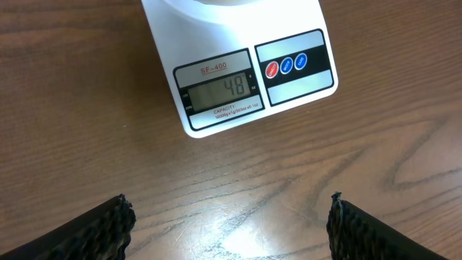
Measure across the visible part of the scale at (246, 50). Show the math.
Real size: about 15.1 cm
Opposite edges: (165, 71), (323, 20)
Apparent size = sqrt((323 - 165)^2 + (71 - 20)^2) = 166 px
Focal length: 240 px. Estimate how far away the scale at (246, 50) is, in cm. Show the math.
Distance from the camera = focal length * real size / apparent size = 240 * 15.1 / 166 = 21.8 cm
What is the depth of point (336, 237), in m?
0.095
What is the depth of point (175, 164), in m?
0.210
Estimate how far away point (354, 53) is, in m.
0.244
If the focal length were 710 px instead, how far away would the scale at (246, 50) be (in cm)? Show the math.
Distance from the camera = focal length * real size / apparent size = 710 * 15.1 / 166 = 64.6 cm
